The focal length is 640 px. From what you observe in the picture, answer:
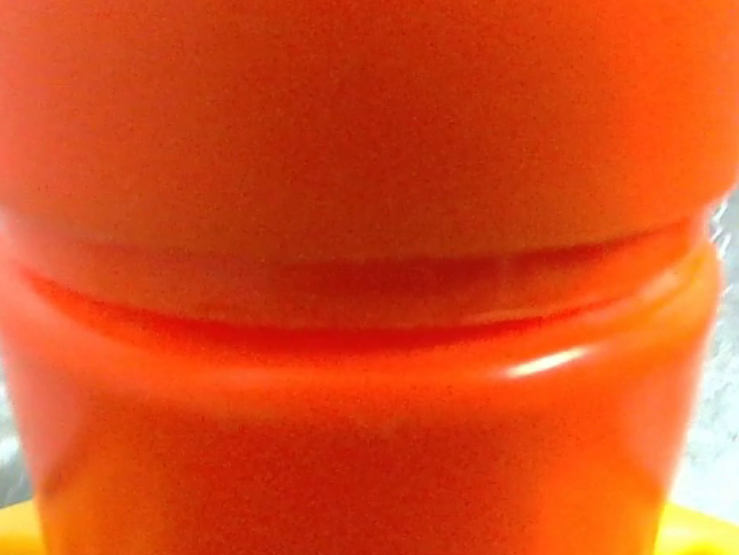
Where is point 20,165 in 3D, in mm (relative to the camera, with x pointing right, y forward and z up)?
(-24, 42, 8)

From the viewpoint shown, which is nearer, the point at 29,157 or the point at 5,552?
the point at 29,157

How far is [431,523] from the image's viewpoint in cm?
4.7

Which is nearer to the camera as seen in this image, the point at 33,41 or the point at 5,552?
the point at 33,41

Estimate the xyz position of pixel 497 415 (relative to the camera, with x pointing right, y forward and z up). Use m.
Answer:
(0.009, 0.045, -0.010)

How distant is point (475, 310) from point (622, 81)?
1.7 centimetres

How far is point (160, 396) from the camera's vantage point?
0.145 feet

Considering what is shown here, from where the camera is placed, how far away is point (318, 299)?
4.2 centimetres

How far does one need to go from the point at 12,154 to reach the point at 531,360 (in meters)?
0.039

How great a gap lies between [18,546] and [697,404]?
377mm

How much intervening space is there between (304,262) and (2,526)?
5.4cm

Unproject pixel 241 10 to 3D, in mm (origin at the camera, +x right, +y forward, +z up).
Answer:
(-7, 36, 15)

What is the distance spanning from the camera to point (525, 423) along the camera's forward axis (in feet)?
0.149

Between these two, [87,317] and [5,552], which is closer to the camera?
[87,317]

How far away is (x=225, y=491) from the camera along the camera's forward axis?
0.046 meters

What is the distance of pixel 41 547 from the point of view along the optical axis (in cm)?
6.9

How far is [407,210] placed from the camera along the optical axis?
0.040m

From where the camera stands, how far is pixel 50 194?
43mm

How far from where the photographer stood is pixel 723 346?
40.0 cm

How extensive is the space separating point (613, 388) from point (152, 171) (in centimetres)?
3.6
